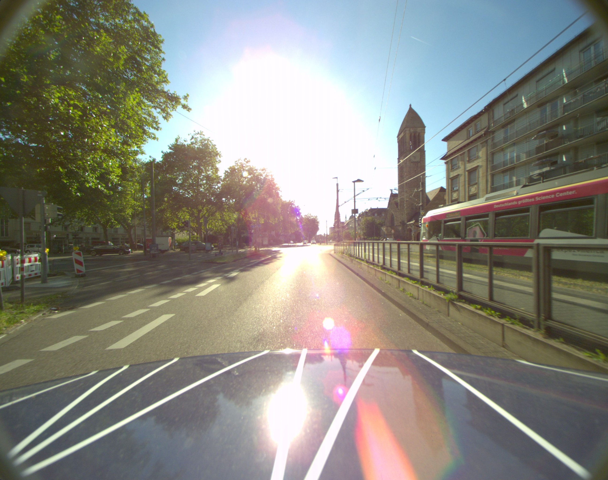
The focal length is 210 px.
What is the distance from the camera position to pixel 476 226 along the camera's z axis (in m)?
10.6

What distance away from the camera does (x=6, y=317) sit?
473cm

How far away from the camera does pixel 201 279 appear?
946 centimetres

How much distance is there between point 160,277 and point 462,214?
618 inches

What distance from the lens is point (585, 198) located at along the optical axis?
249 inches

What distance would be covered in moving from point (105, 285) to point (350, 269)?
1043cm

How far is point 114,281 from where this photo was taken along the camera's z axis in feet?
31.1

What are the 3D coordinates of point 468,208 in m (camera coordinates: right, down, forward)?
(8.58, -1.78, 11.21)

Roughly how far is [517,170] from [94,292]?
3758 centimetres

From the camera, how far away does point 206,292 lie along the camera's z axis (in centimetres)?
707

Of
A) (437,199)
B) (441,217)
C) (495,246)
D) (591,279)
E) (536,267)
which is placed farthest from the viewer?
(437,199)

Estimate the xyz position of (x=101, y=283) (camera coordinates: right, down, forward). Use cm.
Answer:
(-865, 176, 906)

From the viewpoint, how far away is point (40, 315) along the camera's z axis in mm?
5225

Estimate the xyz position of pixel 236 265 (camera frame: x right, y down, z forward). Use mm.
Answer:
(-4629, 1539, 14404)

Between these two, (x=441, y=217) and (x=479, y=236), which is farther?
(x=441, y=217)

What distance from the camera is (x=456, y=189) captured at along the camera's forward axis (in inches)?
1357

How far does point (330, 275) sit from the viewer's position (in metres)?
9.45

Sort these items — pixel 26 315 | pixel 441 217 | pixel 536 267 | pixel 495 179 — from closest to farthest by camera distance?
pixel 536 267
pixel 26 315
pixel 441 217
pixel 495 179

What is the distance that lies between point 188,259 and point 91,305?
11.8 meters

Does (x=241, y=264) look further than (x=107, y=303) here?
Yes

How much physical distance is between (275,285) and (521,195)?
10.3m

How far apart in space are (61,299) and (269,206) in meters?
34.3

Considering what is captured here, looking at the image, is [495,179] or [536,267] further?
[495,179]
